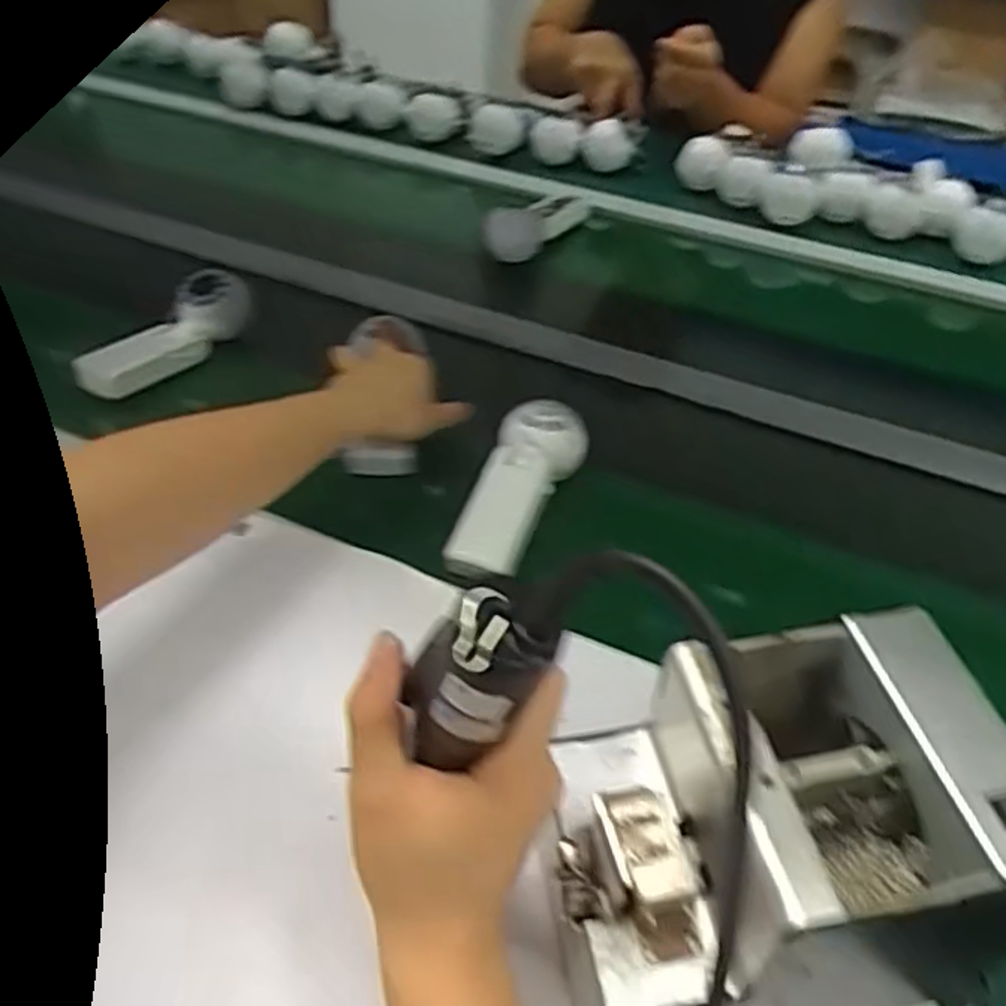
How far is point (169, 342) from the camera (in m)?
0.783
